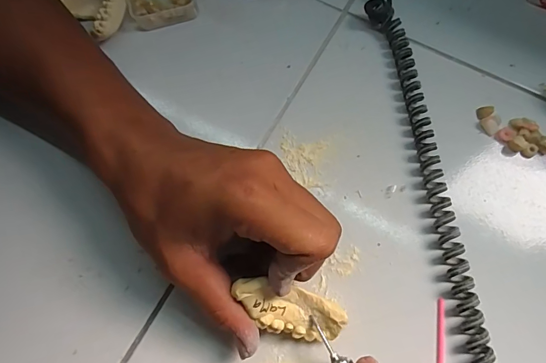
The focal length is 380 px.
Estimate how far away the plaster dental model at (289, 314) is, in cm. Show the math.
Endpoints: (231, 292), (348, 321)
Physical size ≈ 7.1 cm
Apparent size = √((348 − 231)² + (321 − 292)²) = 121 px
Distance from the camera = focal length × physical size ÷ apparent size = 380 × 7.1 ÷ 121 = 22.3 cm
